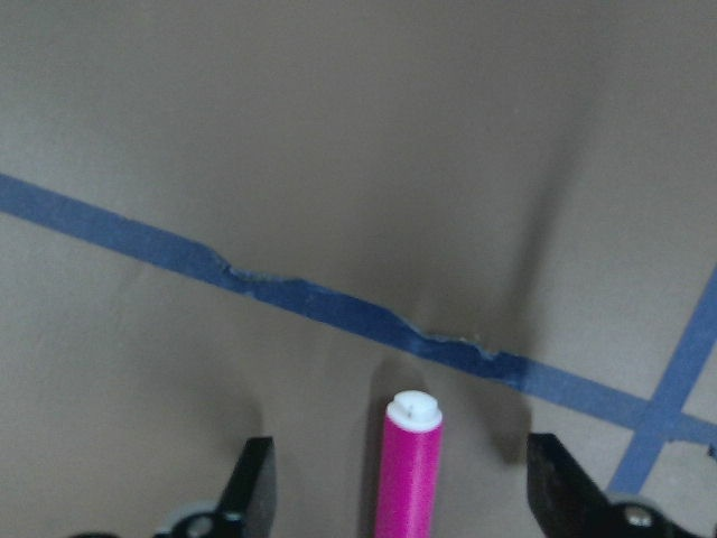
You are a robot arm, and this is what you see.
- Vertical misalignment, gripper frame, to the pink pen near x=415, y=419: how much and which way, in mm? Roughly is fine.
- 21 mm up.
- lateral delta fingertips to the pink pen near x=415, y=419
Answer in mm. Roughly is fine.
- 2 mm to the right.
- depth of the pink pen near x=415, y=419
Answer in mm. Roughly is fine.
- 137 mm.
